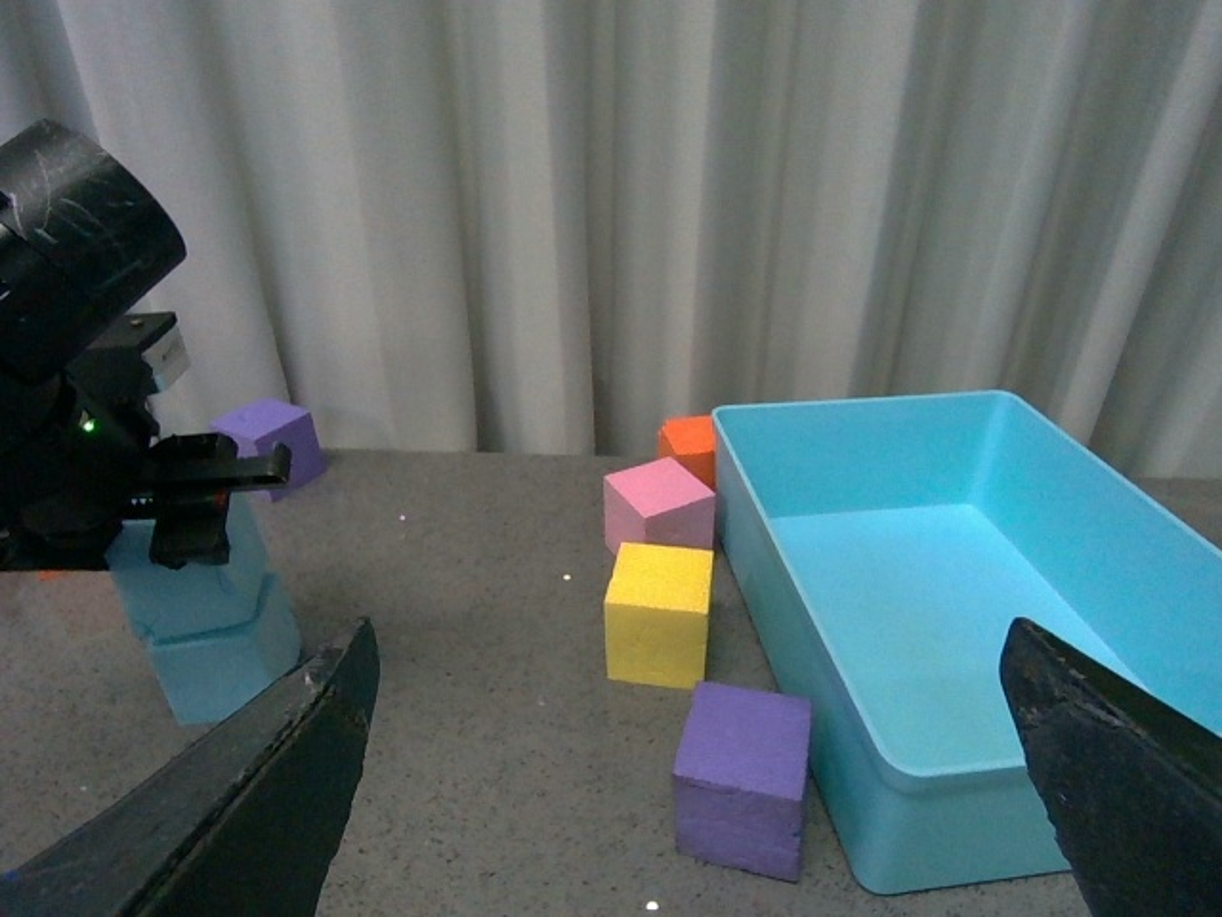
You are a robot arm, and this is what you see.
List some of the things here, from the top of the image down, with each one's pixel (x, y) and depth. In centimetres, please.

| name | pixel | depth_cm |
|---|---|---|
| purple cube | [258, 426] | 61.8 |
| orange cube | [692, 440] | 59.2 |
| pink cube | [659, 501] | 51.1 |
| light blue plastic bin | [883, 554] | 55.4 |
| yellow block | [657, 597] | 42.3 |
| purple cube | [739, 772] | 33.0 |

